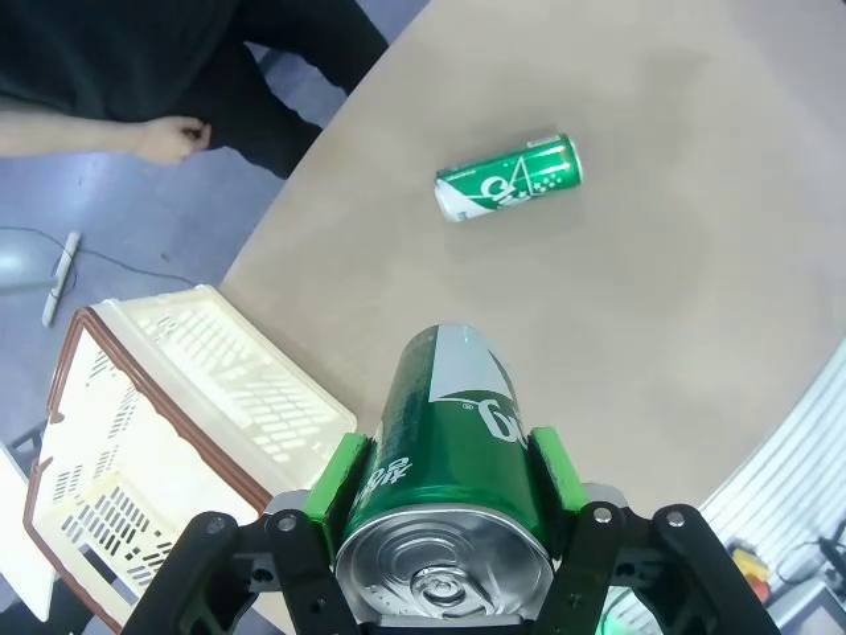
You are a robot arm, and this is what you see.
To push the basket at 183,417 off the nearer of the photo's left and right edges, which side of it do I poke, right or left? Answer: Right.
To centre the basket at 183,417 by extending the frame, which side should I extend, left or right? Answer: Left.
